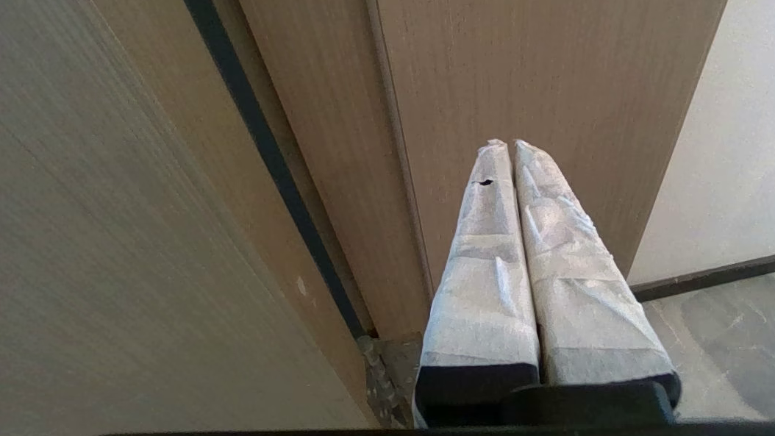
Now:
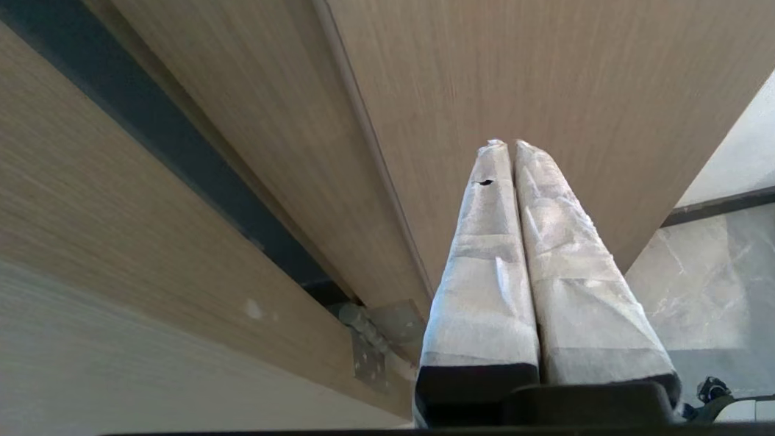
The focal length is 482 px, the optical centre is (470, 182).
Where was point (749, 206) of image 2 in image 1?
[739, 280]
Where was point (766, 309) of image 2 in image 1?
[763, 376]
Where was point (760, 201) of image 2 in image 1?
[749, 275]
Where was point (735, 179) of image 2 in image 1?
[721, 251]
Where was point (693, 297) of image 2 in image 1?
[689, 363]
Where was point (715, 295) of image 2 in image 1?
[712, 362]
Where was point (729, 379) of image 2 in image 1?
out of view
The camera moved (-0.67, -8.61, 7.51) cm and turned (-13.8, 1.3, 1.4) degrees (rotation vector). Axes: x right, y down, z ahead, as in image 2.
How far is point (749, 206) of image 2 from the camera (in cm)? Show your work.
In image 1: (739, 280)
Lens distortion: small
With the camera's turn undone = (739, 280) rotated by (13.8, -1.3, -1.4) degrees = (721, 156)
Disparity in y = 156 − 206 = -50 px
Pixels from centre = 156 − 182 = -26 px
Depth = (focal length × move down − pixels from centre × move ahead) ÷ disparity = (482 × (-8.61) − (-26) × 7.51) ÷ (-50) = (-4150.02 − (-195.26)) ÷ (-50) = -3954.76 ÷ (-50) = 79.1 cm
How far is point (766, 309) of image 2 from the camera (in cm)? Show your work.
In image 1: (763, 376)
Lens distortion: small
With the camera's turn undone = (763, 376) rotated by (13.8, -1.3, -1.4) degrees = (734, 243)
Disparity in y = 243 − 309 = -66 px
Pixels from centre = 243 − 182 = 61 px
Depth = (focal length × move down − pixels from centre × move ahead) ÷ disparity = (482 × (-8.61) − 61 × 7.51) ÷ (-66) = (-4150.02 − 458.11) ÷ (-66) = -4608.13 ÷ (-66) = 69.8 cm
